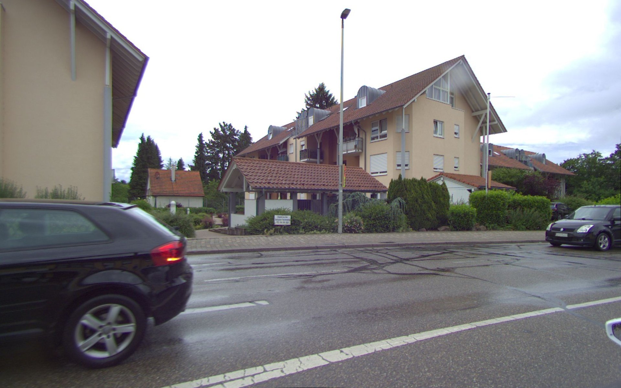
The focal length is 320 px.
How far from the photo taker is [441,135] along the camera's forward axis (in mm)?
26983

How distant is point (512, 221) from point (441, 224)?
4.32m

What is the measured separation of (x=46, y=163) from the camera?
562 inches

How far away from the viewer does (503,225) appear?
1682 cm

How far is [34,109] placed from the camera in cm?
1403

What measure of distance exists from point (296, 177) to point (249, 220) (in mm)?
3518

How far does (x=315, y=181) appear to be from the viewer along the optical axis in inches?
635

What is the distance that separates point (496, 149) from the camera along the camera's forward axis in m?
55.6

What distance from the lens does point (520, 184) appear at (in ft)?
109

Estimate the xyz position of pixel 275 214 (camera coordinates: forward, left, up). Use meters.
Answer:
(13.53, 1.58, -0.73)

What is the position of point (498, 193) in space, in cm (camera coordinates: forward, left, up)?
(1684, -983, 12)

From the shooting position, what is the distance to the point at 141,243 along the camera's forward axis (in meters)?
4.09

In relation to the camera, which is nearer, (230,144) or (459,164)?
(459,164)

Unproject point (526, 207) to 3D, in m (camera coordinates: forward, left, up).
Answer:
(16.83, -11.28, -0.54)

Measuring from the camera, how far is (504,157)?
52.1 metres

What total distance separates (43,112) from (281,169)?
428 inches

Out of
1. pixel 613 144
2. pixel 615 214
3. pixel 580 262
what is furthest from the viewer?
pixel 613 144

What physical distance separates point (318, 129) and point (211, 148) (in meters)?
50.2

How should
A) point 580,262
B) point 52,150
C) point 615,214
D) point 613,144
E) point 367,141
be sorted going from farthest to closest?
point 613,144
point 367,141
point 52,150
point 615,214
point 580,262

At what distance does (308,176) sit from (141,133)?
63195mm

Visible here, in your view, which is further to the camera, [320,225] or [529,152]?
[529,152]

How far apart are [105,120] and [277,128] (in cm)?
3157

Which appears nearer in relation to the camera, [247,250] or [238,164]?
[247,250]
